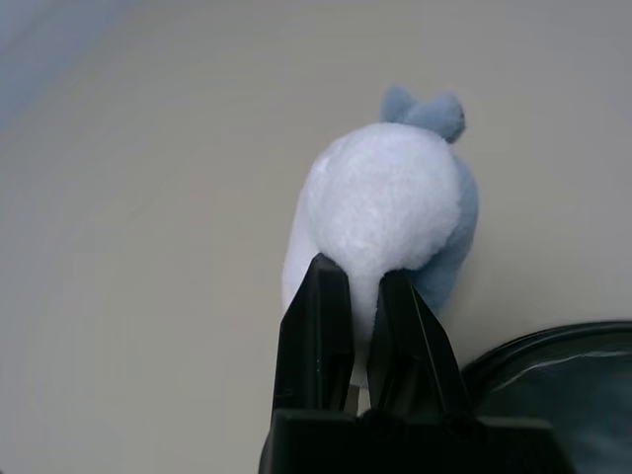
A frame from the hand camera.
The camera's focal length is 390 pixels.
- How far does the spot at pixel 603,421 sit from the spot at pixel 543,351, in cm? A rough figure will do.
= 3
- How far would I have to move to get from the spot at pixel 580,360 to the spot at pixel 506,386 in a straight line, in cm? A rough figure will do.
= 3
- Along the viewing direction, how far away is the spot at pixel 543,351, in cm? A rough figure will do.
= 17
- is the camera less than 8.4 cm away from the spot at pixel 548,376
Reply YES or NO.
= NO
- Does the gap between the lens and the spot at pixel 506,386 exceed 33 cm? Reply YES or NO.
= NO
